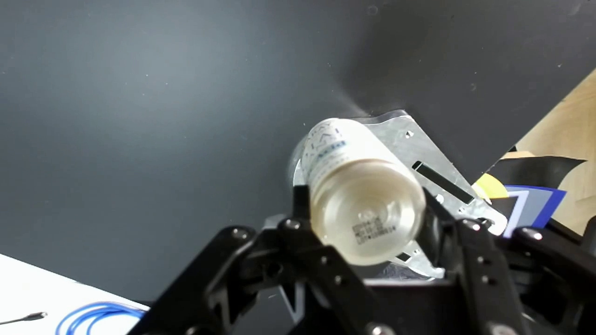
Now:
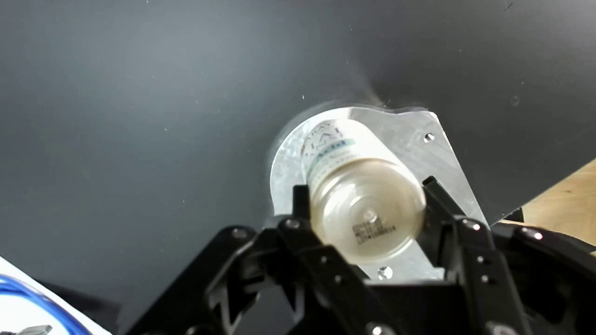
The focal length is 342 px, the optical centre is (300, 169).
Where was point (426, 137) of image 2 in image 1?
[407, 134]
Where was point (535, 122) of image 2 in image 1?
[492, 99]
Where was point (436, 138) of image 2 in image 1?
[415, 133]
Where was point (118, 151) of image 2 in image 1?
[170, 195]
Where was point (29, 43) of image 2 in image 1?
[84, 134]
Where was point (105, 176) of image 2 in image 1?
[166, 215]
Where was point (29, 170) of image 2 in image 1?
[107, 224]
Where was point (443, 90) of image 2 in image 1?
[413, 92]
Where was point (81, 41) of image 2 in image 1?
[123, 123]
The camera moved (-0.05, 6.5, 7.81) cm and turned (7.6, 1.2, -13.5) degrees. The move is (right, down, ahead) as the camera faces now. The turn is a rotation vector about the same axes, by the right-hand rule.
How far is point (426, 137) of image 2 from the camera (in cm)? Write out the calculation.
Same point in image 1: (407, 134)
Lens distortion: small
Without the rotation = (407, 134) rotated by (-7.6, -1.2, 13.5) degrees = (399, 204)
Disparity in y = 204 − 137 = 67 px
Pixels from centre = 204 − 169 = 35 px
Depth = (focal length × move down − pixels from centre × move ahead) / disparity = (342 × 6.5 − 35 × 7.81) / 67 = (2223 − 273.35) / 67 = 1949.65 / 67 = 29.1 cm
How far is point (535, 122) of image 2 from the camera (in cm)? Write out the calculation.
Same point in image 1: (492, 99)
Lens distortion: small
Without the rotation = (492, 99) rotated by (-7.6, -1.2, 13.5) degrees = (487, 190)
Disparity in y = 190 − 122 = 68 px
Pixels from centre = 190 − 169 = 21 px
Depth = (focal length × move down − pixels from centre × move ahead) / disparity = (342 × 6.5 − 21 × 7.81) / 68 = (2223 − 164.01) / 68 = 2058.99 / 68 = 30.3 cm
